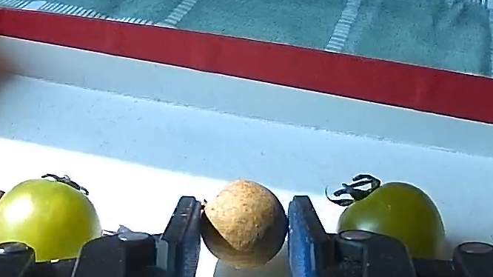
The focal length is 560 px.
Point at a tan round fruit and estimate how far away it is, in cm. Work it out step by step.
Position in the image: (244, 220)
Opposite edges: (243, 181), (243, 267)
Span in the image = 267 - 181 = 86 px
True span ≈ 2.2 cm
Distance from the camera = focal length * true span / span in the image = 560 * 2.2 / 86 = 14.3 cm
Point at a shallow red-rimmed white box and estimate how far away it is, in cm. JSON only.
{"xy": [286, 72], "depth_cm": 22.3}
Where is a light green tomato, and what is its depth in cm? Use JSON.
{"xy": [46, 216], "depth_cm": 14.9}
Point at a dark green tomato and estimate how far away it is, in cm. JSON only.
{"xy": [392, 216], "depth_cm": 15.3}
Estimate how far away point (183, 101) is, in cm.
23.7
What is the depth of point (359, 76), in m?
0.217
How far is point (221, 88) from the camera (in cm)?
23.1
